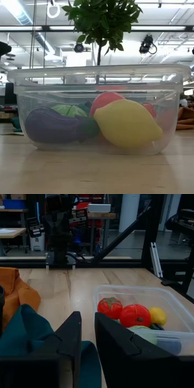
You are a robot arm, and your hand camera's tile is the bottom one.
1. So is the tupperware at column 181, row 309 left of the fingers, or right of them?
I'm going with right.
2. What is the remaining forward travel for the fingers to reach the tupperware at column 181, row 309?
Around 8 in forward.
